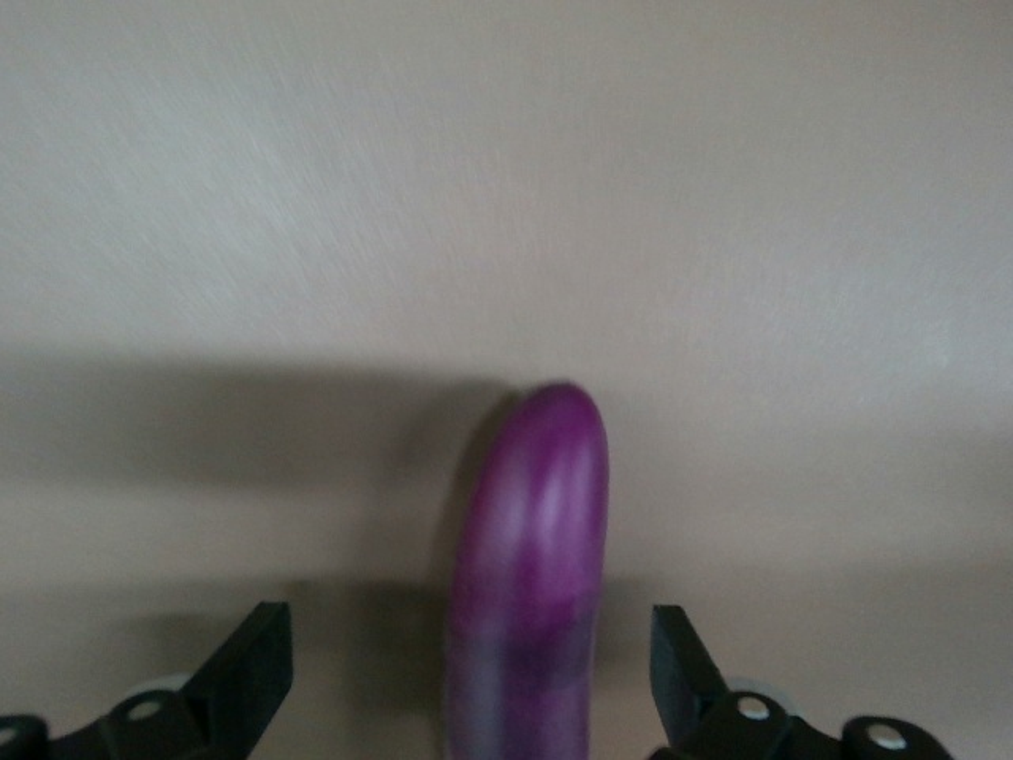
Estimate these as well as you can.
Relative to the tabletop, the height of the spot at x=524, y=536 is 3.0 centimetres.
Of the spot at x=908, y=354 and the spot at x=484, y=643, the spot at x=908, y=354 is lower.
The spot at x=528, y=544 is 3.0 centimetres above the tabletop.
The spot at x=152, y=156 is 0.0 centimetres above the tabletop.
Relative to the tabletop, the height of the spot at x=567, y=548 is 3.1 centimetres.
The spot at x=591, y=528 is 2.8 centimetres above the tabletop.
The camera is 16.4 centimetres above the tabletop.
